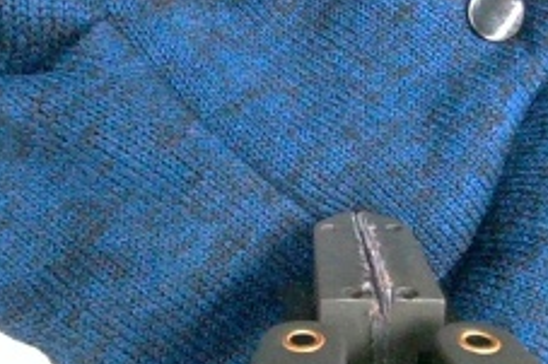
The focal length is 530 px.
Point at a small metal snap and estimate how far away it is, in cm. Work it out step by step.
Position in the image: (498, 1)
Endpoints: (469, 12), (522, 12)
Size in pixels = 522 − 469 = 53 px
Actual size ≈ 1.3 cm
Distance = focal length × actual size ÷ size in pixels = 530 × 1.3 ÷ 53 = 13.0 cm
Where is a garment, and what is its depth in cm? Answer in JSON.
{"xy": [100, 107], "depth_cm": 10.9}
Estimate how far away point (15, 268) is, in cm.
10.2
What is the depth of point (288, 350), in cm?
7.0
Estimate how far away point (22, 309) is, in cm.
10.2
